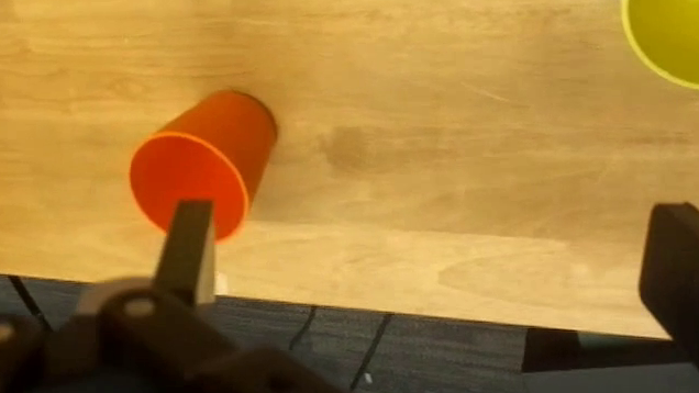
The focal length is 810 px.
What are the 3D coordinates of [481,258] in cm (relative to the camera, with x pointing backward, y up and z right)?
(-54.0, -4.0, 8.5)

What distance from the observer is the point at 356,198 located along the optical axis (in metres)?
0.539

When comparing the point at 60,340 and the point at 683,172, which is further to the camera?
the point at 683,172

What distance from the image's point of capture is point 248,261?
59.3cm

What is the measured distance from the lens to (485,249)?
53.6cm

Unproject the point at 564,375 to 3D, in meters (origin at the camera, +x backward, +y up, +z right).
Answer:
(-0.916, -0.193, 0.230)

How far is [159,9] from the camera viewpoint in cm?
49.9

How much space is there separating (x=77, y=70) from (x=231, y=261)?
17.8 cm

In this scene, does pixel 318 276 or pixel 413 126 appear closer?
pixel 413 126

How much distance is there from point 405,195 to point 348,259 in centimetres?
7.0

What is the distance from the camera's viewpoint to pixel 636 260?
20.17 inches

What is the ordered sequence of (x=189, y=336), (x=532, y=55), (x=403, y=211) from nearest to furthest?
1. (x=189, y=336)
2. (x=532, y=55)
3. (x=403, y=211)

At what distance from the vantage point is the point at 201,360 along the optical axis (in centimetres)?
10.0

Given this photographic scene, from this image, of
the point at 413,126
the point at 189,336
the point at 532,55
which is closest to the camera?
the point at 189,336

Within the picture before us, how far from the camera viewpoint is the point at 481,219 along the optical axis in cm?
52.5

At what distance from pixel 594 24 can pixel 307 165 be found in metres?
0.198

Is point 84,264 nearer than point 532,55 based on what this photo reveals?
No

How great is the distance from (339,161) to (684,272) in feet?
1.253

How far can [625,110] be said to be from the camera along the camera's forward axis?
463 mm

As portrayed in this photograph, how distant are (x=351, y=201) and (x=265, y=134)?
7.9 cm

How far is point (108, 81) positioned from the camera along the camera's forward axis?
53.9 cm

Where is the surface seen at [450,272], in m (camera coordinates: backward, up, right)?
(-0.552, -0.050, 0.066)

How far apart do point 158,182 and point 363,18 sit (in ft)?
0.529
